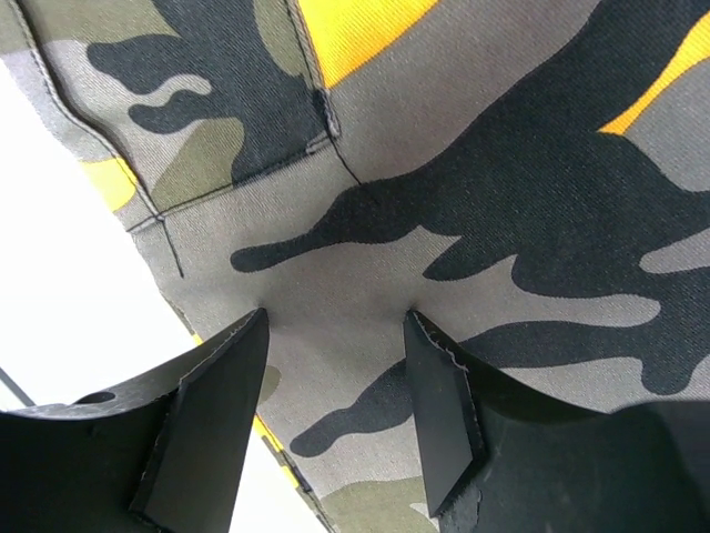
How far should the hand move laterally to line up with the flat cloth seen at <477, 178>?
right: 38 mm
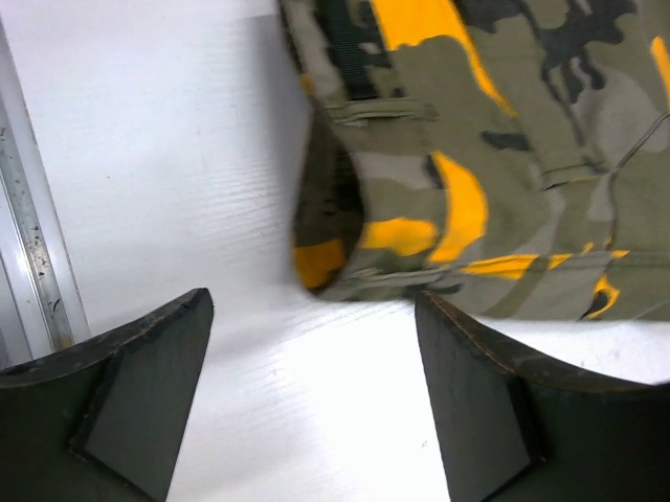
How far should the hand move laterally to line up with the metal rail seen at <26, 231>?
left: 132 mm
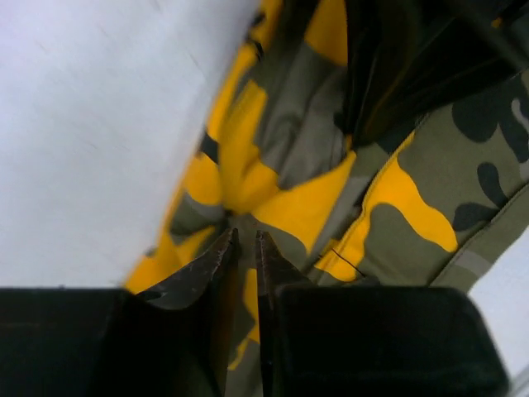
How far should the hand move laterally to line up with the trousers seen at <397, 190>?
right: 88 mm
